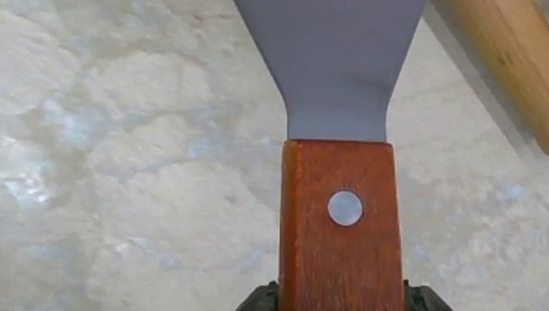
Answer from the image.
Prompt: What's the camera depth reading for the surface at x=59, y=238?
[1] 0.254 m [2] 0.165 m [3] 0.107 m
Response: 1

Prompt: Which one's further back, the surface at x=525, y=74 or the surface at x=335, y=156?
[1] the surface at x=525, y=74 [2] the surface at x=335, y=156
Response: 1

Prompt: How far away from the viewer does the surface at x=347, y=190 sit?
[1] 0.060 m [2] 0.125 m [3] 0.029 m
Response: 2

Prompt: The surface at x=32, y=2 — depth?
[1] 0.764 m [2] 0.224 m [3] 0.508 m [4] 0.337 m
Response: 2

